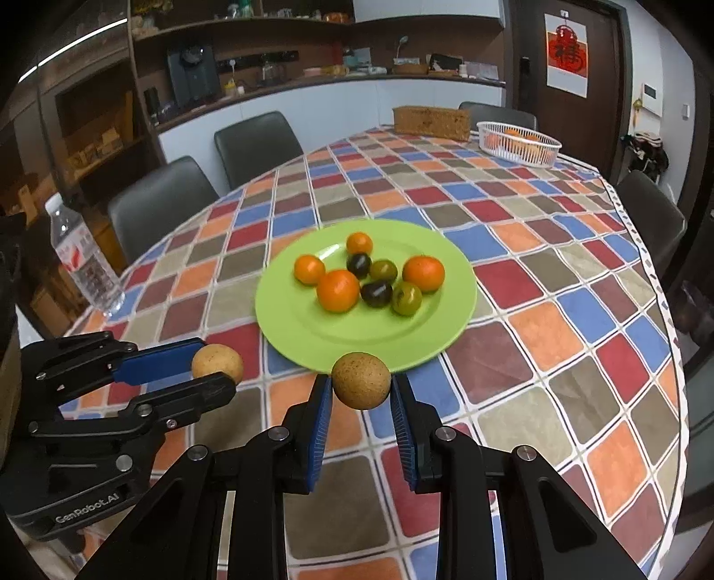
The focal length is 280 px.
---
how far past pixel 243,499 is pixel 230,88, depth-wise Depth difference is 973 mm.
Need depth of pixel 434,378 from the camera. That's 209 mm.
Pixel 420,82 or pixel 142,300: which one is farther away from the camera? Pixel 420,82 sits farther back.
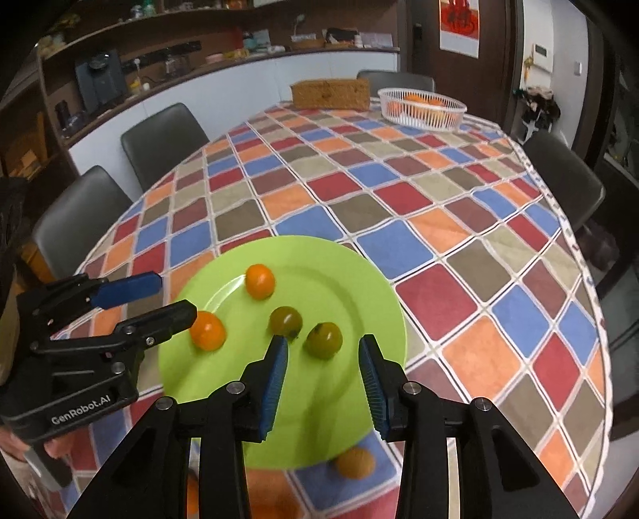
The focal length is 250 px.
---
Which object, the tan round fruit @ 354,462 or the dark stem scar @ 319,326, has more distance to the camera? The dark stem scar is deeper.
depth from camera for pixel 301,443 Estimated at 141 mm.
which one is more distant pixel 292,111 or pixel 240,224 Pixel 292,111 is further away.
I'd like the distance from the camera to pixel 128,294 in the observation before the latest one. It's about 343 mm away.
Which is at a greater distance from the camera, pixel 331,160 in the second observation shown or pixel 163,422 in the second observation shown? Pixel 331,160 in the second observation shown is more distant.
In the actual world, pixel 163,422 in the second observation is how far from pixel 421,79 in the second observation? Around 1264 mm, point to point.
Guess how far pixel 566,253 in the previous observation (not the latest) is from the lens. Approximately 302 mm.
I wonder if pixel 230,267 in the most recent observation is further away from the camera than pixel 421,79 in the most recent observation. no
